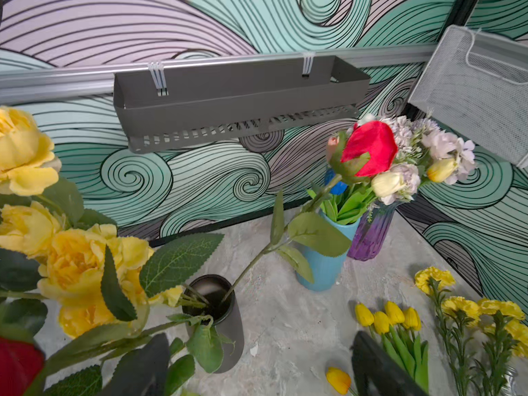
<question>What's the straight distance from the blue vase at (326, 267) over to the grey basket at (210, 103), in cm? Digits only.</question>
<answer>36.6</answer>
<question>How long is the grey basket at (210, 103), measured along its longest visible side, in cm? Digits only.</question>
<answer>38.2</answer>
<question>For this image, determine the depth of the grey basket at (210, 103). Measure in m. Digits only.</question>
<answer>0.308</answer>
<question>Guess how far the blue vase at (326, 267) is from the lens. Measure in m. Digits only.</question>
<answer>0.483</answer>
